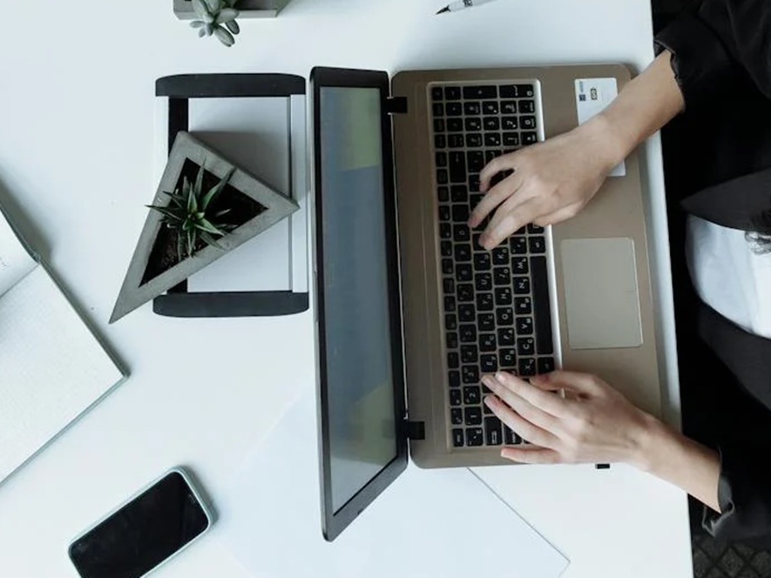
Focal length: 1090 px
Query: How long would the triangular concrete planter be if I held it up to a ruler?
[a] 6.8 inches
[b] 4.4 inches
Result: [a] 6.8 inches
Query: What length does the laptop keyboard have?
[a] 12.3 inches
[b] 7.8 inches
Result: [a] 12.3 inches
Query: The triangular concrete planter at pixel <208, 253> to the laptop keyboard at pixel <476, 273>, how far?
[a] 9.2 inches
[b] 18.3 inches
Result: [a] 9.2 inches
